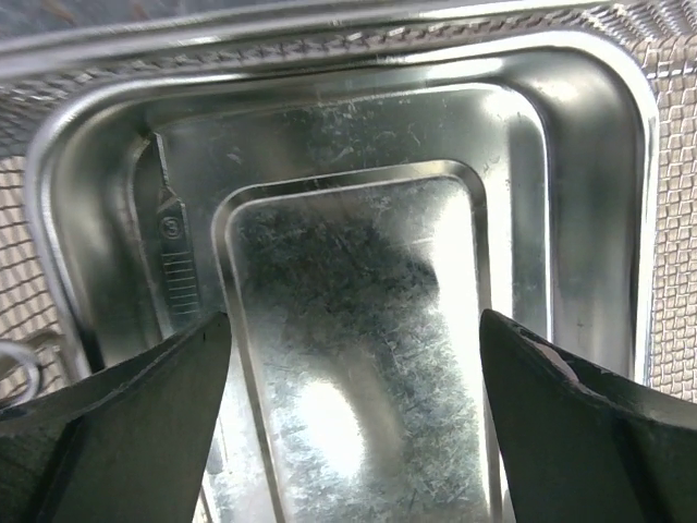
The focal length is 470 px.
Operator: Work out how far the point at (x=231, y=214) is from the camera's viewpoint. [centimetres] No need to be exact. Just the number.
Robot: 15
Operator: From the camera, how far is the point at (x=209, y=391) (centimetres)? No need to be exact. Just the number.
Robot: 13
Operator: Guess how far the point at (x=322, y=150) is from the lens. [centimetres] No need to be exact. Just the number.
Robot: 15
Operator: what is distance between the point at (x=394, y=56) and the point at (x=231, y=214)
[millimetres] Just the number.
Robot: 70
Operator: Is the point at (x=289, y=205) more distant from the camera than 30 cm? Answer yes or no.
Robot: no
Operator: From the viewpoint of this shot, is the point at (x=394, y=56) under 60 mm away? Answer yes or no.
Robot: no
